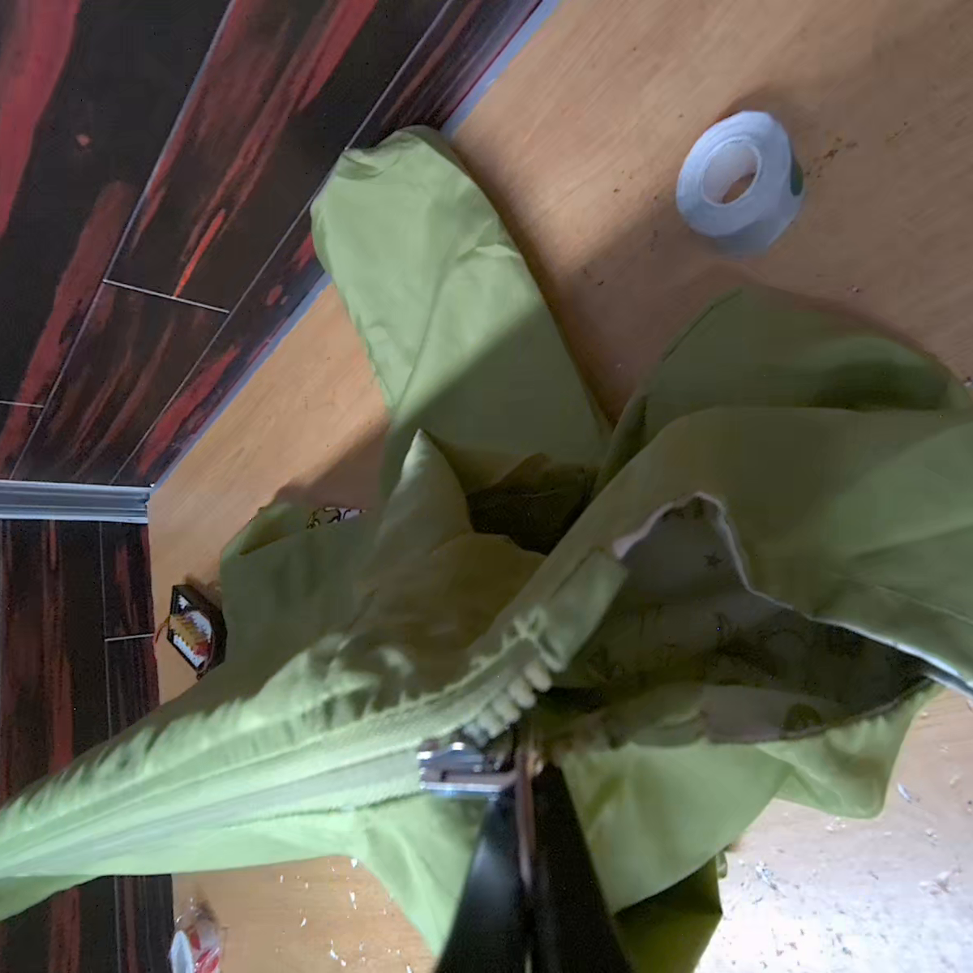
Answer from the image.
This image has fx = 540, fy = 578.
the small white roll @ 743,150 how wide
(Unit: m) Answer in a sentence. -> The real width of the small white roll @ 743,150 is roughly 0.059 m.
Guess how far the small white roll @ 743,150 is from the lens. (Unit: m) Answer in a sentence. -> In camera coordinates, the small white roll @ 743,150 has a depth of 0.256 m.
